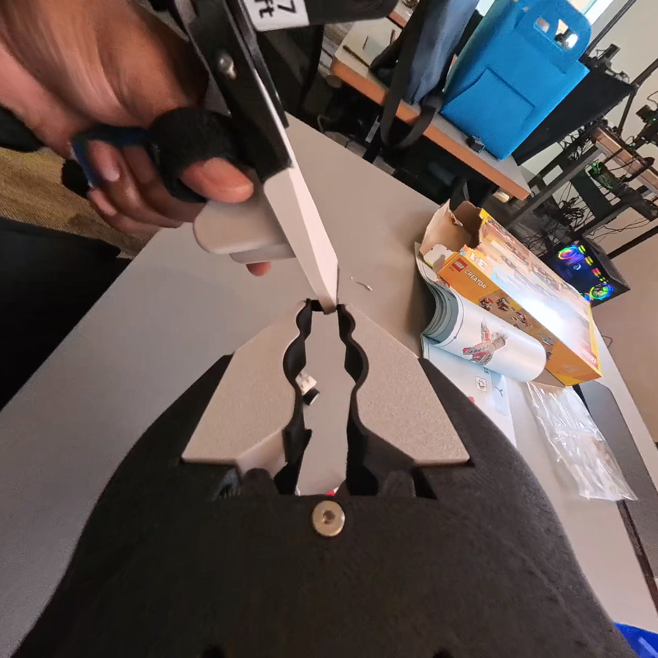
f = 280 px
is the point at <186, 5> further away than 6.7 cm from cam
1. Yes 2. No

1

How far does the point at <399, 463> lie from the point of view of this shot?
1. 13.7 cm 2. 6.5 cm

2

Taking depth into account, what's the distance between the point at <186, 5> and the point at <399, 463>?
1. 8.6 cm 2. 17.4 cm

2

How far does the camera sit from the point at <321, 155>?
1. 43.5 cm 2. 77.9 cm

1

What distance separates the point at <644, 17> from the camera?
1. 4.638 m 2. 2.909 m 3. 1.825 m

2

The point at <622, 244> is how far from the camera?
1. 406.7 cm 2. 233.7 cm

2

